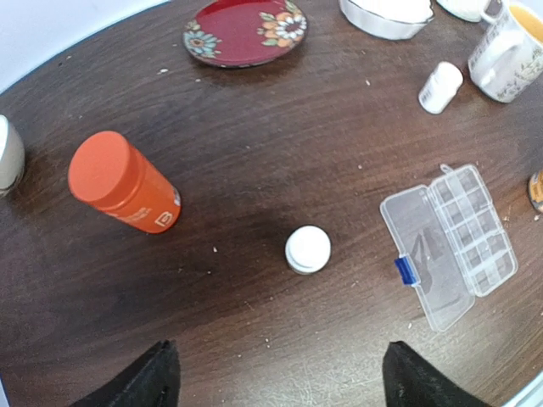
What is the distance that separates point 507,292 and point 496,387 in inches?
4.27

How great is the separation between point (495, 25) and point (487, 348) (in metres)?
0.380

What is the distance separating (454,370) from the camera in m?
0.219

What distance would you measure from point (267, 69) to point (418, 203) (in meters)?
0.225

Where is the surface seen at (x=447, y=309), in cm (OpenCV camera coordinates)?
(16.5, 9.6, 23.6)

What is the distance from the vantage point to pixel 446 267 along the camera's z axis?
0.247 meters

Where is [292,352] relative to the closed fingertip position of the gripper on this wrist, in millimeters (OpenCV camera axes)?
(10, 70, 138)

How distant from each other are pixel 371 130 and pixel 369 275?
15.0cm

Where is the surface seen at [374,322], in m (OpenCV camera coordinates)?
(0.086, 0.100, 0.236)

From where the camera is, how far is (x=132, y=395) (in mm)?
65

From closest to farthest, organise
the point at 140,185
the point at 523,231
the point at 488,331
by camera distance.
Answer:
the point at 140,185 → the point at 488,331 → the point at 523,231

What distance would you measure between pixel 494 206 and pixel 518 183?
6.3 centimetres

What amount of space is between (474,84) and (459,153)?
13.3 centimetres

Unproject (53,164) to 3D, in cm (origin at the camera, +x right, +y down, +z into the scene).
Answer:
(-28.8, -6.2, 28.3)

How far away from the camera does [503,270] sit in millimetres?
238

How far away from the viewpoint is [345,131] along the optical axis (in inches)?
11.22

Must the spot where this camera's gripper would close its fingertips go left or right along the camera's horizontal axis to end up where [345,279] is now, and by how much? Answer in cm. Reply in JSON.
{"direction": "right", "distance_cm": 5.8}

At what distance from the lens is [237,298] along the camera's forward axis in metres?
0.244

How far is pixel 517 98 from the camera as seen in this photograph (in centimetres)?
30.4

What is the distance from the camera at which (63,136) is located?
0.293m

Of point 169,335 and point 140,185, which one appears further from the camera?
point 169,335

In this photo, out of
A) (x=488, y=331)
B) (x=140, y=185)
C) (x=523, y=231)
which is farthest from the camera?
(x=523, y=231)

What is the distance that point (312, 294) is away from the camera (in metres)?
0.244

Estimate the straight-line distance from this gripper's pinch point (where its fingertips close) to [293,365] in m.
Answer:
0.158

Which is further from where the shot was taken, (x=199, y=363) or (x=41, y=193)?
(x=41, y=193)

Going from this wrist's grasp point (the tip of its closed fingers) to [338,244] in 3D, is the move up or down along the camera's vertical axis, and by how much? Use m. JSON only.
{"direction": "up", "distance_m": 0.024}

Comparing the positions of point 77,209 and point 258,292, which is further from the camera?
point 77,209
